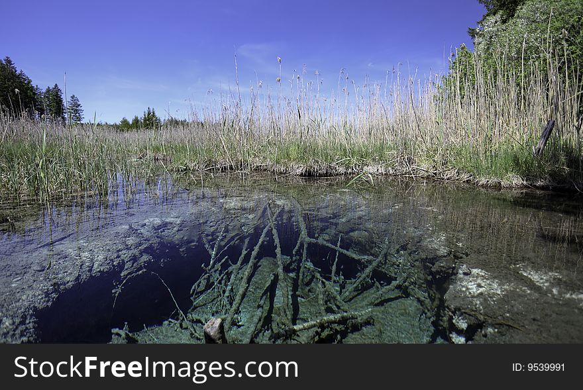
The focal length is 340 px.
What's the as-the-crow-flies distance from the driftwood seen at 324,322 to point 186,332 in feet? Leave out the unit.
3.1
I want to know how far the driftwood seen at 324,322 is from the camera. (in feet) Leave out the unit.
7.8
Find the distance between point 28,332 and the camera. (in feet) Leave out the unit.
7.6
Quick check: how far is point 28,332 from point 387,335 in feet? Leave out the unit.
7.9
From the camera's point of view, is point 387,335 more than 3 feet away?
Yep
Give me the depth of point 186,332. (in feet) Leave out the unit.
7.6
